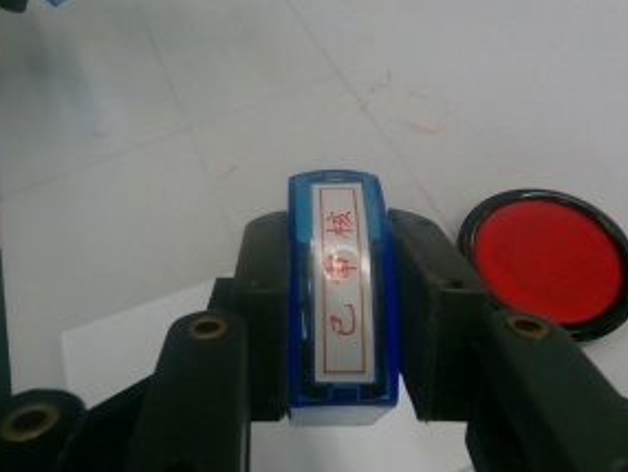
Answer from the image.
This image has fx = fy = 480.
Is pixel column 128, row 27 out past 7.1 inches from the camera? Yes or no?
yes
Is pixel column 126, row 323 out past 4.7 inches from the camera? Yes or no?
yes
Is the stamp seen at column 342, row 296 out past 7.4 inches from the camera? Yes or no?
no
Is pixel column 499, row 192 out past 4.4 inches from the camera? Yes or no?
yes
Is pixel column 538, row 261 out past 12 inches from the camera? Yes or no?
no
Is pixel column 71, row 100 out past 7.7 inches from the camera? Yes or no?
yes
